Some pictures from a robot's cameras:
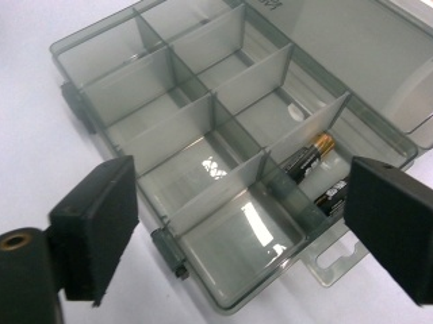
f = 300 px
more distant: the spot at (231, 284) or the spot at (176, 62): the spot at (176, 62)
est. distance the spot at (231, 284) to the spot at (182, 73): 136 mm
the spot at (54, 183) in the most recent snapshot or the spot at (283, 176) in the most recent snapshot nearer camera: the spot at (283, 176) in the most recent snapshot
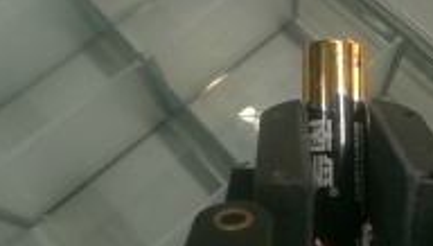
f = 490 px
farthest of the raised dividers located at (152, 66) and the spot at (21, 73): the spot at (21, 73)
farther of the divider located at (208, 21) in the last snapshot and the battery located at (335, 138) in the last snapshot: the divider
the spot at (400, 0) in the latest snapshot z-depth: 194 mm
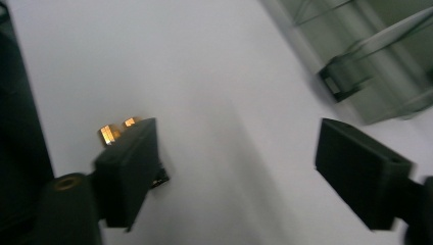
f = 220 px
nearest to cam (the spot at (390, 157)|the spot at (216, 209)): the spot at (390, 157)
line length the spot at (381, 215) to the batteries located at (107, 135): 145 mm
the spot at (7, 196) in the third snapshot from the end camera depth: 193 mm
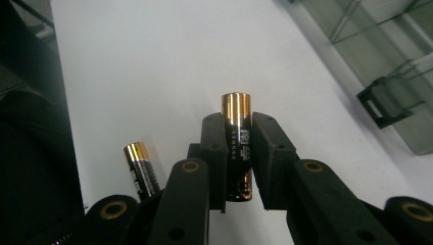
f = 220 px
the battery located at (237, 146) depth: 98 mm
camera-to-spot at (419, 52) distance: 160 mm
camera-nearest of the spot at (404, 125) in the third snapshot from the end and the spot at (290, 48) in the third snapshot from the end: the spot at (404, 125) in the third snapshot from the end
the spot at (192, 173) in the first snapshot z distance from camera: 194 mm
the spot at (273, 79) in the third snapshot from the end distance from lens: 188 mm
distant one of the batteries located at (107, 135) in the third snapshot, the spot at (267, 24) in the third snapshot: the spot at (267, 24) in the third snapshot
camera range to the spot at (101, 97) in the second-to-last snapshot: 168 mm
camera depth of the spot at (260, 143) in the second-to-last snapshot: 159 mm
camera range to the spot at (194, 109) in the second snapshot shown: 188 mm
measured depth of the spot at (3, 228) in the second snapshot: 162 mm
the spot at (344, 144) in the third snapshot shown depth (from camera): 78 mm
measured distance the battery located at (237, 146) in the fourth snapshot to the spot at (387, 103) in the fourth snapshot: 97 mm
